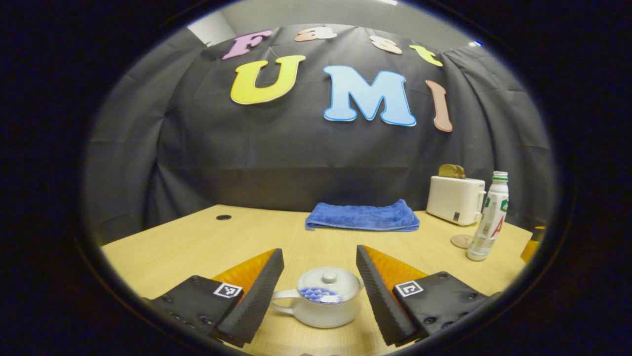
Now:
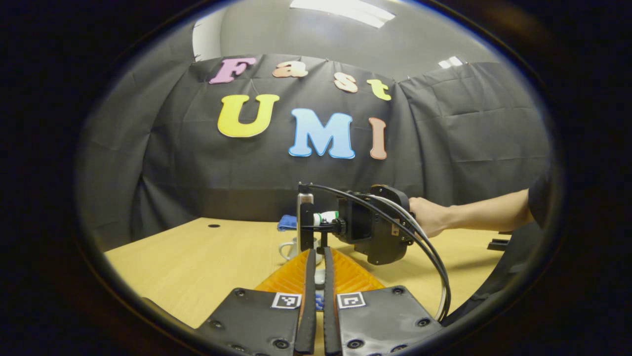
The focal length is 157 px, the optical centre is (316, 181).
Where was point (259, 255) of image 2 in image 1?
hidden
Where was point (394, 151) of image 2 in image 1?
[459, 123]
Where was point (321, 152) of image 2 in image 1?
[370, 116]
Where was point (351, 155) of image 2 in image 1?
[412, 122]
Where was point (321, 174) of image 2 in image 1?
[372, 146]
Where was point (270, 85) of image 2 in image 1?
[293, 49]
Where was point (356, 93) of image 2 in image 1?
[401, 55]
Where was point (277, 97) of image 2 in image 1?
[303, 57]
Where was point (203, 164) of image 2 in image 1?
[215, 141]
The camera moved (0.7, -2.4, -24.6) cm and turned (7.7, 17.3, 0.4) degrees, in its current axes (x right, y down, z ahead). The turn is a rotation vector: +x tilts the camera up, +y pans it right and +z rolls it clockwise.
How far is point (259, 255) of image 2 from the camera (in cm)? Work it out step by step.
Match in image 1: hidden, so can't triangulate
Depth by eye ≈ 36.6 cm
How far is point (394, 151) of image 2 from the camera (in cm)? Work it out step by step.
Match in image 1: (459, 123)
Lens distortion: too large to triangulate
Depth by eye ≈ 101.5 cm
